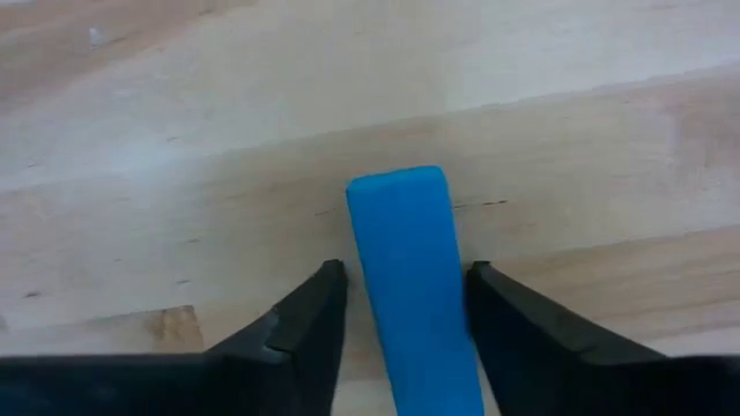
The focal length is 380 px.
Pixel (x=569, y=378) is at a depth of 6 cm.
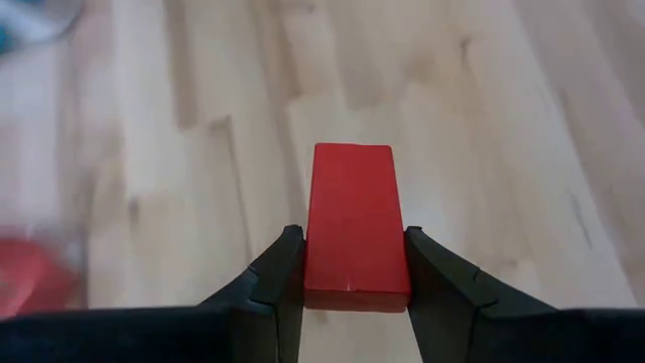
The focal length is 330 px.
Pixel (x=387, y=328) is at a depth of 20 cm.
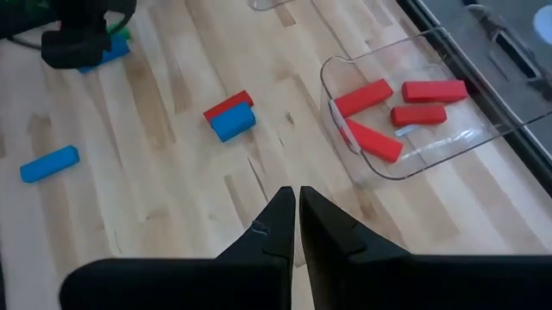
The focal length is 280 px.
Pixel (x=545, y=209) is at a depth of 38 cm.
